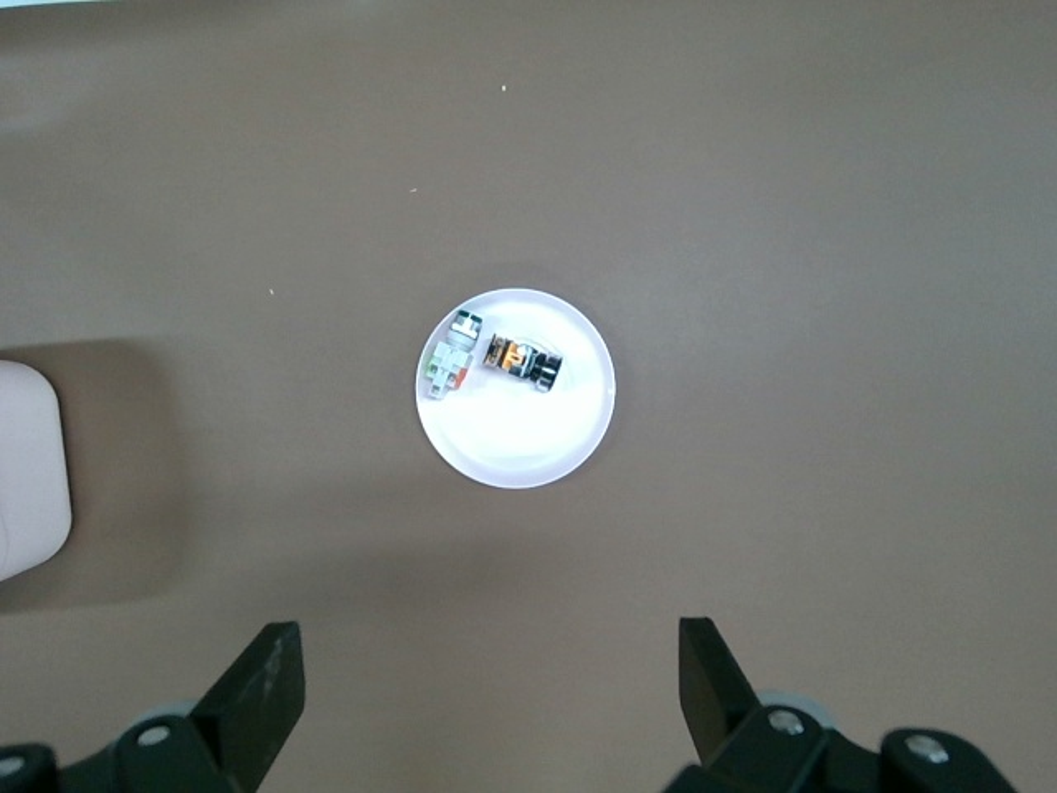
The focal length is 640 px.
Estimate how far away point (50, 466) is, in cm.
58.6
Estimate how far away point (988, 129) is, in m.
0.588
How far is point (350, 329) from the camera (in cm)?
60.9
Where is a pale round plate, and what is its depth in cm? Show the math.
Location: (504, 433)
Edge pixels: (415, 389), (615, 389)
Span in pixels = 615 - 415 = 200 px
Physical span ≈ 18.5 cm
Depth = focal length · physical span / span in pixels = 640 · 18.5 / 200 = 59.2 cm
